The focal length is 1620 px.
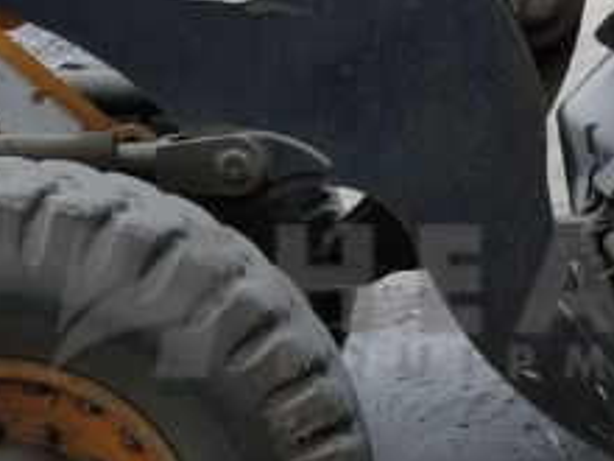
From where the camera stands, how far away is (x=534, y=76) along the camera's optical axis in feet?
10.0

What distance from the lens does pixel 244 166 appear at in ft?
9.94

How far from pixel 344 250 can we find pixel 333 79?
2.16 ft

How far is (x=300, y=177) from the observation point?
10.1 feet

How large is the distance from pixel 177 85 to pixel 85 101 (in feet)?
4.00

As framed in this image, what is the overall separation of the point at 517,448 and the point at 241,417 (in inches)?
72.1

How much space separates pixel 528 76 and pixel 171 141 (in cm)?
68

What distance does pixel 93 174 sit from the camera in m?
2.78

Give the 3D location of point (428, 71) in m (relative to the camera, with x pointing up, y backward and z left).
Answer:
(0.30, -3.02, -0.23)

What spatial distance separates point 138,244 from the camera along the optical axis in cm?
266

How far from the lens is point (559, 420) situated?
10.3 feet

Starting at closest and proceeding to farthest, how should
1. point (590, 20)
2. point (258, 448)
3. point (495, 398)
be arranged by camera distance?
point (258, 448) → point (495, 398) → point (590, 20)

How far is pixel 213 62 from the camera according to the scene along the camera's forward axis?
3.05m

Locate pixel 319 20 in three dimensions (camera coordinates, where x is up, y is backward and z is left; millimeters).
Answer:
(388, -3017, -24)

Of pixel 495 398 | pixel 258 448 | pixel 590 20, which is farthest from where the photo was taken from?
pixel 590 20

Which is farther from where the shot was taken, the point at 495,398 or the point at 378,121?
the point at 495,398

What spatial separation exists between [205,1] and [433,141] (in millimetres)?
495

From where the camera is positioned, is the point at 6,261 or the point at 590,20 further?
the point at 590,20

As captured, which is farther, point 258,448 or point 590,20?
point 590,20

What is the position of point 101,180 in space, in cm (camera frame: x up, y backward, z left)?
(8, -277, 34)

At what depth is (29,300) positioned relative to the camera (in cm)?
266

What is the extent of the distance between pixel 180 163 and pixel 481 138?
567 mm

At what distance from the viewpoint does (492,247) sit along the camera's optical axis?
121 inches
